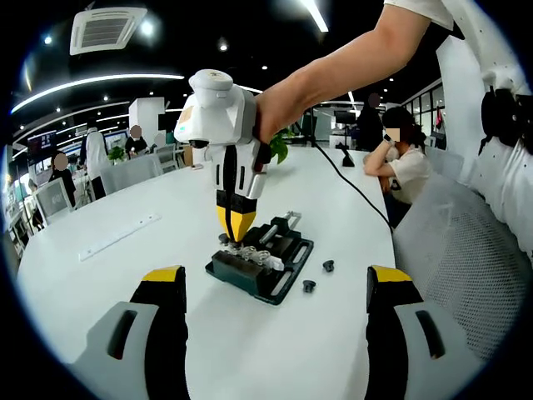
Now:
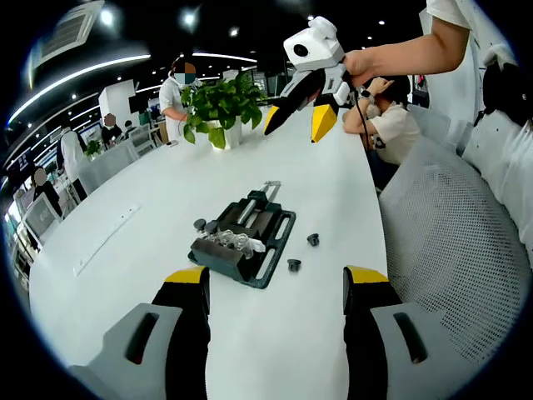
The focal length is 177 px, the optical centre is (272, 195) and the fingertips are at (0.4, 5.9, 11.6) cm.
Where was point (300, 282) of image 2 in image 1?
[314, 302]
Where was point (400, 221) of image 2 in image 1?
[411, 255]
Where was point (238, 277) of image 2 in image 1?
[254, 291]
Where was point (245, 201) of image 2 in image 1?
[267, 226]
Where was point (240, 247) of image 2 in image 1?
[261, 262]
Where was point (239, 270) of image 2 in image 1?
[257, 283]
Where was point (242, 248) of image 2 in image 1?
[263, 264]
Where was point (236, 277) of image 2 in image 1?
[251, 290]
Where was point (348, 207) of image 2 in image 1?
[363, 241]
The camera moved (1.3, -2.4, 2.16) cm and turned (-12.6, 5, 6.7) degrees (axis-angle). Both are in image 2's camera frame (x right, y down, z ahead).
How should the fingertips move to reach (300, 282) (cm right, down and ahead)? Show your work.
In image 1: (314, 302)
Lens distortion: too large to triangulate
Depth by eye: about 20.7 cm
Right of the camera: about 3.5 cm
Down from the camera: about 11.2 cm
Offset = (right, down, depth) - fingertips = (3.5, 11.2, 20.7) - (0.4, 5.9, 11.6) = (3.1, 5.3, 9.1) cm
Between the fingers? no
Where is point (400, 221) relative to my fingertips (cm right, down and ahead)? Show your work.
In image 1: (411, 255)
Lens distortion: too large to triangulate
Depth by eye: about 24.7 cm
Right of the camera: about 22.1 cm
Down from the camera: about 4.5 cm
Offset = (right, down, depth) - fingertips = (22.1, 4.5, 24.7) - (0.4, 5.9, 11.6) = (21.7, -1.4, 13.1) cm
Between the fingers? no
